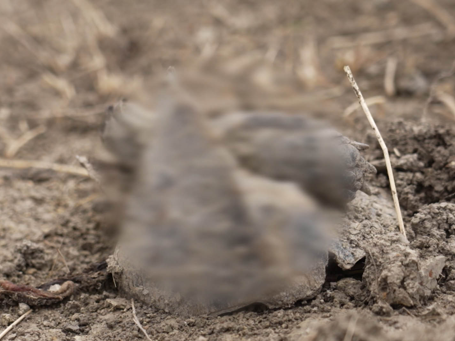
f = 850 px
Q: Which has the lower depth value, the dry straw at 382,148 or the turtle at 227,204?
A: the turtle
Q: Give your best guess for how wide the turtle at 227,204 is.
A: 10.9 cm
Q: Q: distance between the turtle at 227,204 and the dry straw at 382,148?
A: 11.3 cm
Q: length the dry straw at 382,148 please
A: 9.3 cm
